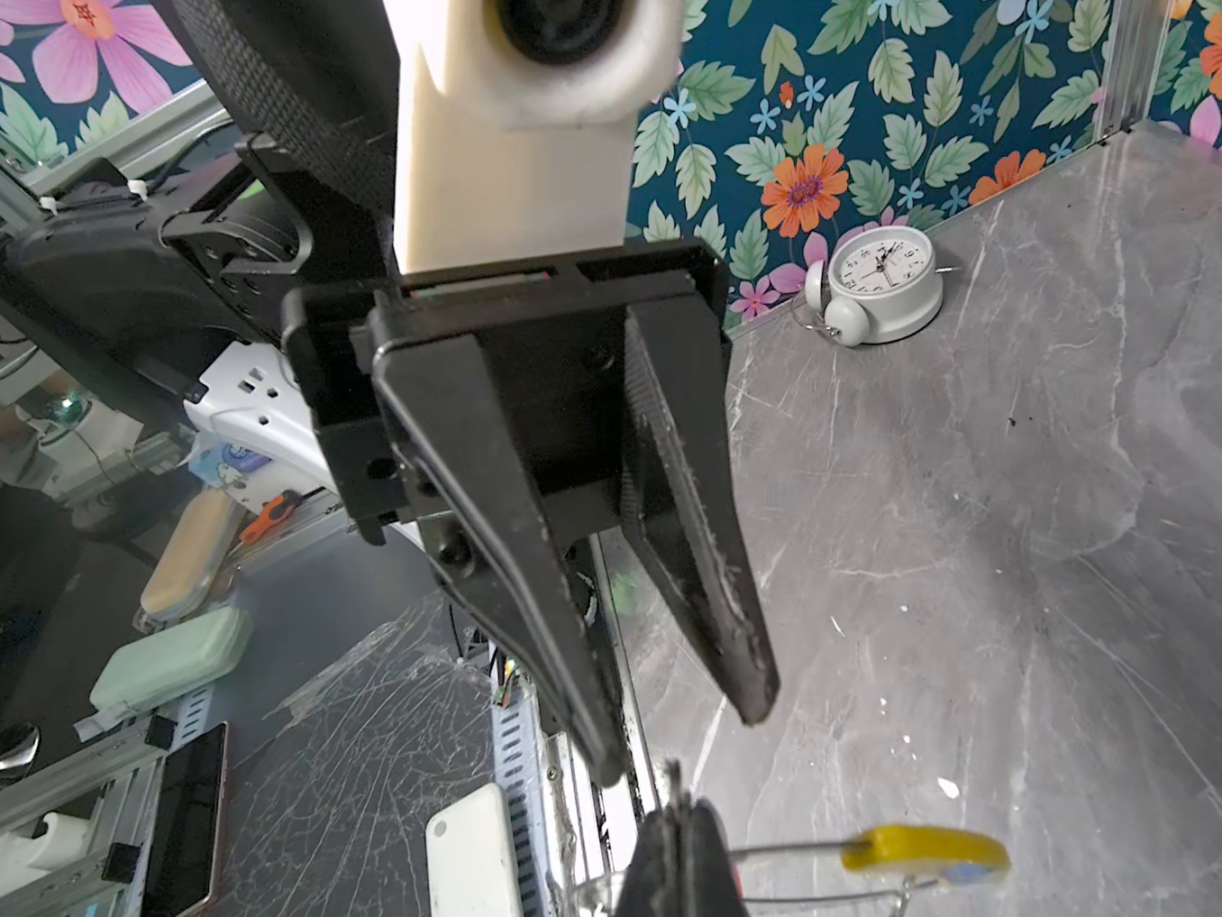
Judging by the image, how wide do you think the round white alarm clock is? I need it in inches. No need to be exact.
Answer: 5
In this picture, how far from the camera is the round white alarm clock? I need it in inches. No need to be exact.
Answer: 24
